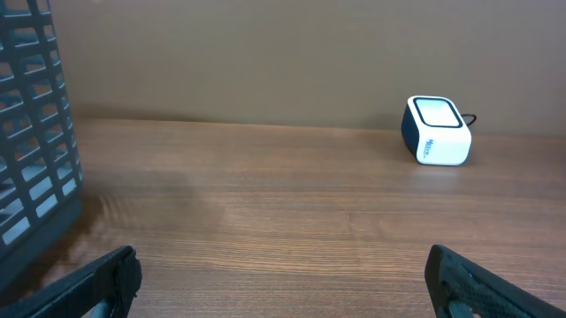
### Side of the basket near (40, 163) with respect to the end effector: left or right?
left

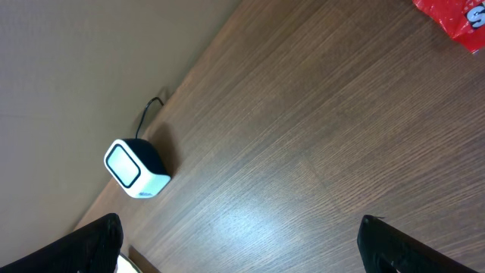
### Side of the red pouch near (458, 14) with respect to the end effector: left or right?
right

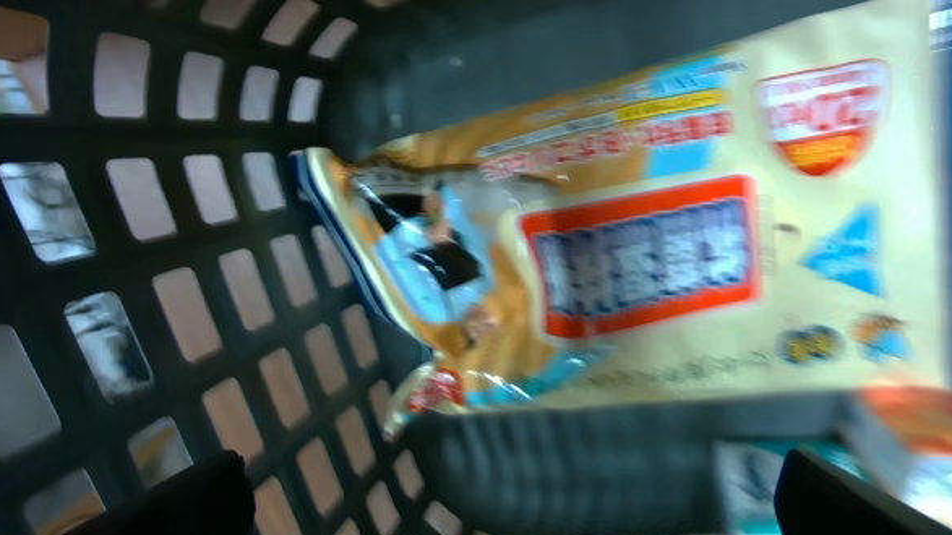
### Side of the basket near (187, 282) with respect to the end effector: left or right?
left

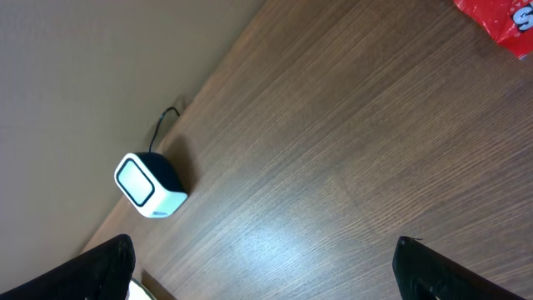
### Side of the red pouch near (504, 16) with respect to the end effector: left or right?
right

